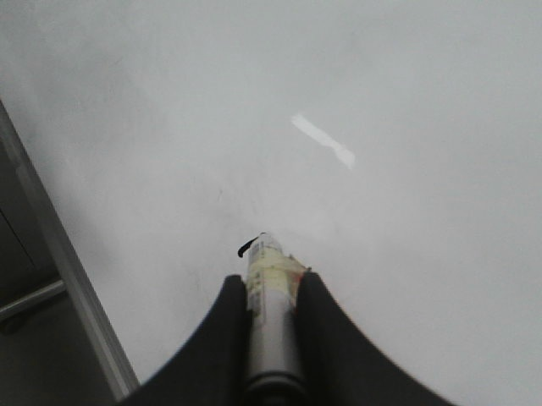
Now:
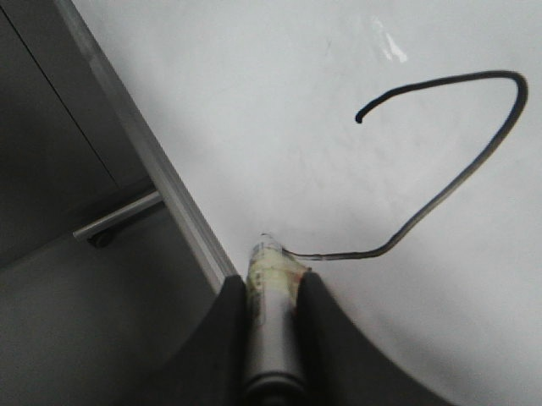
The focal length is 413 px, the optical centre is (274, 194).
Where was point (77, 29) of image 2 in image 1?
[8, 136]
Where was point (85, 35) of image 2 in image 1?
[15, 144]
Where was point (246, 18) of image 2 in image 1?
[161, 159]
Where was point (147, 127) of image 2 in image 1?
[67, 237]
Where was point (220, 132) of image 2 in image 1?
[133, 251]
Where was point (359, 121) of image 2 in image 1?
[244, 255]
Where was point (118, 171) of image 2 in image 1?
[36, 251]
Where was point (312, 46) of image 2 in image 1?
[211, 191]
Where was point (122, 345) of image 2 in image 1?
out of view
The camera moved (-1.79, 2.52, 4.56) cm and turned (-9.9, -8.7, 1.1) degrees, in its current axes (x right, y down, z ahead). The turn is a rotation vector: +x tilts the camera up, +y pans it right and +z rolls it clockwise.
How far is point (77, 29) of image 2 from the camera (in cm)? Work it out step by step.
Same point in image 1: (8, 136)
Lens distortion: small
With the camera's turn undone = (8, 136) rotated by (9.9, 8.7, -1.1) degrees = (80, 73)
Shift in y = 73 - 29 = 44 px
Pixels from centre = 73 - 194 = -121 px
Depth = (focal length * move down - pixels from centre * move ahead) / shift = (413 * 2.52 - (-121) * 4.56) / 44 = (1040.76 - (-551.76)) / 44 = 1592.52 / 44 = 36.2 cm
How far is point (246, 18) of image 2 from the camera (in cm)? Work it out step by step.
Same point in image 1: (161, 159)
Lens distortion: small
With the camera's turn undone = (161, 159) rotated by (9.9, 8.7, -1.1) degrees = (223, 89)
Shift in y = 89 - 18 = 71 px
Pixels from centre = 89 - 194 = -105 px
Depth = (focal length * move down - pixels from centre * move ahead) / shift = (413 * 2.52 - (-105) * 4.56) / 71 = (1040.76 - (-478.8)) / 71 = 1519.56 / 71 = 21.4 cm
